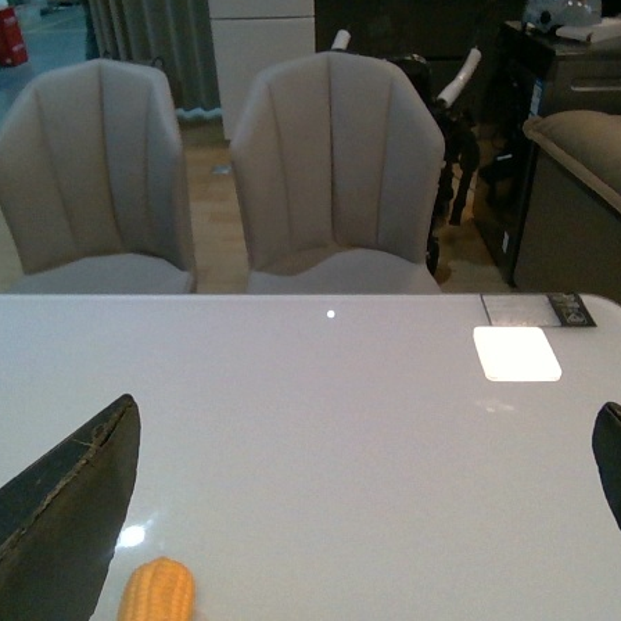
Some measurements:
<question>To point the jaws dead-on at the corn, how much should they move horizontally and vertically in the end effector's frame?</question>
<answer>11.5 centimetres to the left; 28.2 centimetres down</answer>
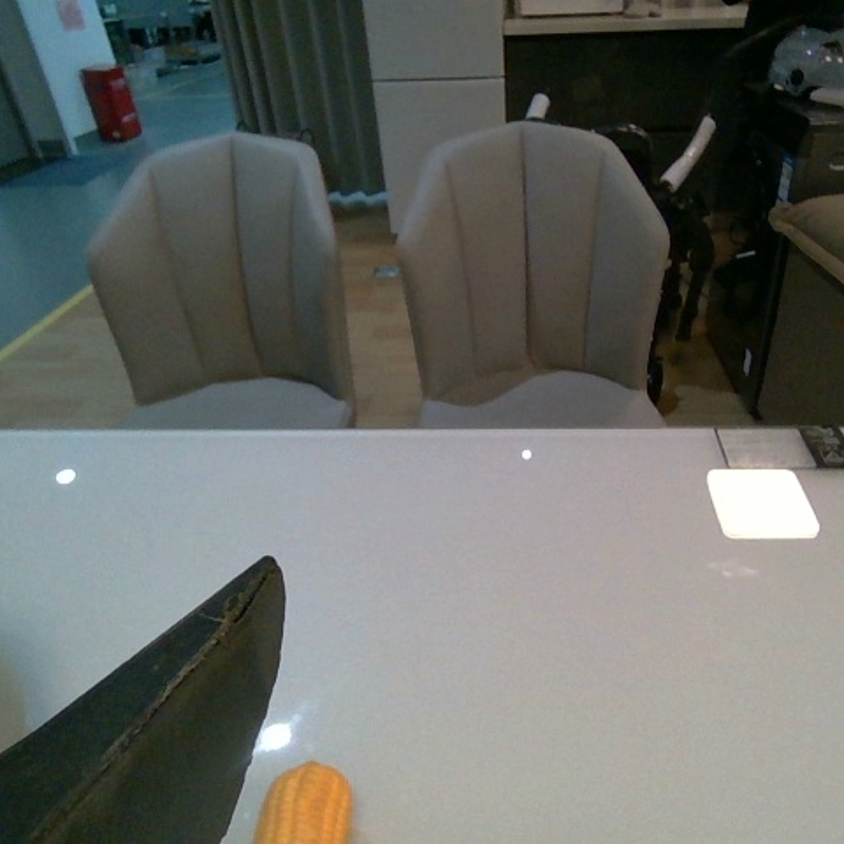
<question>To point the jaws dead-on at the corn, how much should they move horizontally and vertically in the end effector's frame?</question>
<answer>11.6 centimetres to the left; 28.2 centimetres down</answer>
